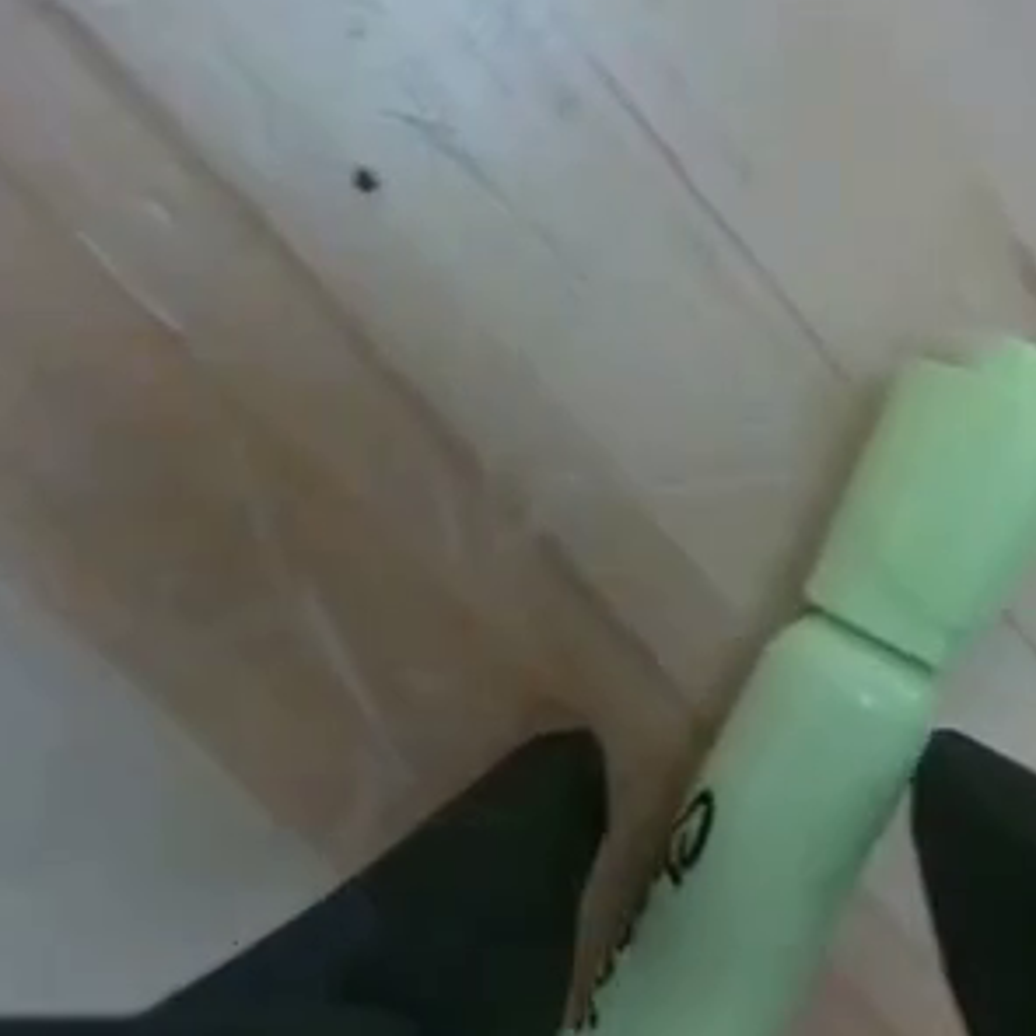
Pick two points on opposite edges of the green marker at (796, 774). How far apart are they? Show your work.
True size ≈ 1.5 cm
Edge pixels: (717, 735), (886, 820)
Size in pixels = √((886 - 717)² + (820 - 735)²) = 189 px
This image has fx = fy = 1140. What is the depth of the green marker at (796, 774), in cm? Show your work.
Depth = focal length × true size / size in pixels = 1140 × 1.5 / 189 = 9.0 cm
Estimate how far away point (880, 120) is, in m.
0.093
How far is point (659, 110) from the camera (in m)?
0.089
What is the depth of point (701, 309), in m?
0.093
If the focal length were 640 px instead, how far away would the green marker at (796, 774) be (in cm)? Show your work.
Depth = focal length × true size / size in pixels = 640 × 1.5 / 189 = 5.1 cm
